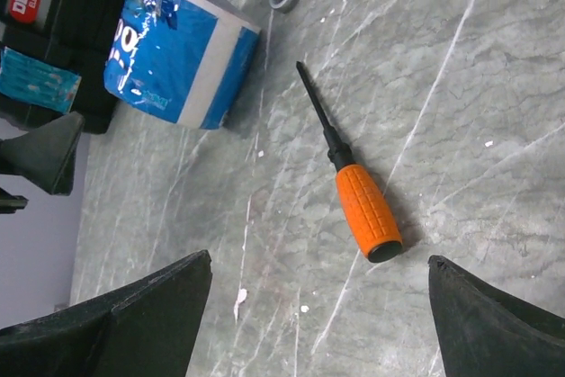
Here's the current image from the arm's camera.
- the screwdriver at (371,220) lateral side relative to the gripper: Right.
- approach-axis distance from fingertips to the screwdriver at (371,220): 2.4 in.
